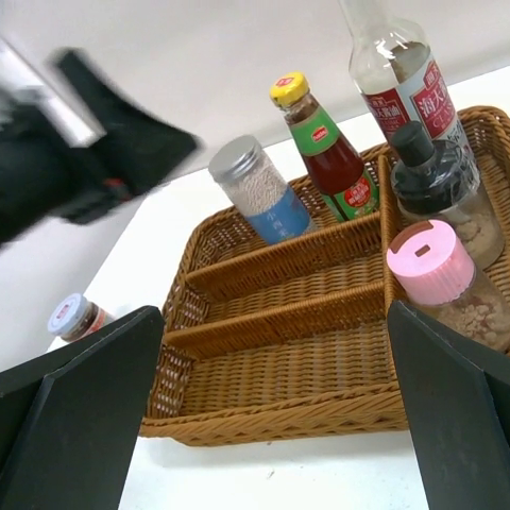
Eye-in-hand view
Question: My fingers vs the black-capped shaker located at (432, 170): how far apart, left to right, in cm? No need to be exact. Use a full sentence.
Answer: For the fingers to line up with the black-capped shaker located at (432, 170), the hand should shift 11 centimeters to the right.

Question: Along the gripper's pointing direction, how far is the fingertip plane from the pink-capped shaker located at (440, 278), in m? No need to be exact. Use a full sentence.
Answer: In the gripper's forward direction, the gap from the tips to the pink-capped shaker located at (440, 278) measures 0.07 meters.

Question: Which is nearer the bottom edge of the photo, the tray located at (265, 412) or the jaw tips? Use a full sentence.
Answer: The tray located at (265, 412) is nearer the bottom of the photo than the jaw tips.

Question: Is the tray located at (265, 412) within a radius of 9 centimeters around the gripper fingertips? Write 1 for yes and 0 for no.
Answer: 0

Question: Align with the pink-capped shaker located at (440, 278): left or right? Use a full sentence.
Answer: Relative to the gripper, the pink-capped shaker located at (440, 278) is on the right.

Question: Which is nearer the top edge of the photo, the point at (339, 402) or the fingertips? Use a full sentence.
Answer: The fingertips are closer to the top edge than the point at (339, 402).

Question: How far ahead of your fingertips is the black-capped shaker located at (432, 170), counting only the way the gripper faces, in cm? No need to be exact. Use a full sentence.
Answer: The forward offset of the black-capped shaker located at (432, 170) from the gripper's fingertips along the gripper's pointing direction is 16 centimeters.

